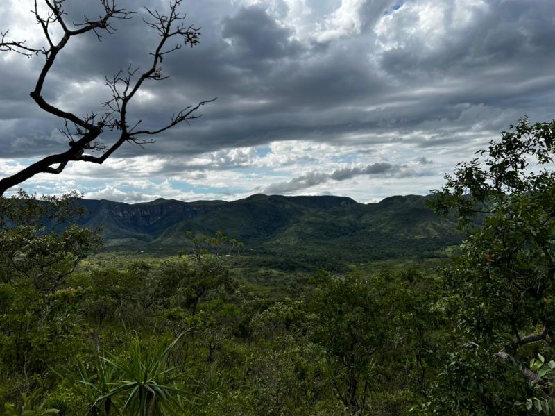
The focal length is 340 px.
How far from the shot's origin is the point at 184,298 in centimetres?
3838

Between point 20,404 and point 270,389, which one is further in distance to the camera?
point 270,389

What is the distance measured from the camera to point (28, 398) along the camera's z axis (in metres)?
5.41

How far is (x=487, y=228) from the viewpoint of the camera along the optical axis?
241 inches

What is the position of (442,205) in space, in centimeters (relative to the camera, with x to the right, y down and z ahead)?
(449, -8, 933)

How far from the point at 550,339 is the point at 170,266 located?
133 ft

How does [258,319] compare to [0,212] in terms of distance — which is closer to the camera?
[0,212]

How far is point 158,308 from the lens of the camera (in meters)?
39.8

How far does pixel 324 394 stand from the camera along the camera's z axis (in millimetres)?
23750

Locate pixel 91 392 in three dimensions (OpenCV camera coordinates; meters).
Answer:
(-3.51, 3.47, 6.48)

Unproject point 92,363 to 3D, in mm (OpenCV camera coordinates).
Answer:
(-6781, 5700, 12617)

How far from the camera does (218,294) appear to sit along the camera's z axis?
162ft

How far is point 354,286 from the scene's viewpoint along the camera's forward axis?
1755 cm

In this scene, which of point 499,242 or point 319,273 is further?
point 319,273

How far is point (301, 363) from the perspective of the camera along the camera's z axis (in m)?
21.1

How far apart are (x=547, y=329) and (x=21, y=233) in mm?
32277

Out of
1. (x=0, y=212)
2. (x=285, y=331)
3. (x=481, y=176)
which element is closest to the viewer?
(x=481, y=176)

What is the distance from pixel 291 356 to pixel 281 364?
3291 millimetres

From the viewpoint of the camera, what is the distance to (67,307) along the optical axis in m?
16.0

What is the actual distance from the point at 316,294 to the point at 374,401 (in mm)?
6390

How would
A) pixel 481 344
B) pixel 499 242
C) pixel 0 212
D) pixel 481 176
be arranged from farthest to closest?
pixel 0 212, pixel 481 176, pixel 481 344, pixel 499 242

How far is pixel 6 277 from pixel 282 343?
77.7 ft

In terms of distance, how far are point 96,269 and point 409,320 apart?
37855 mm
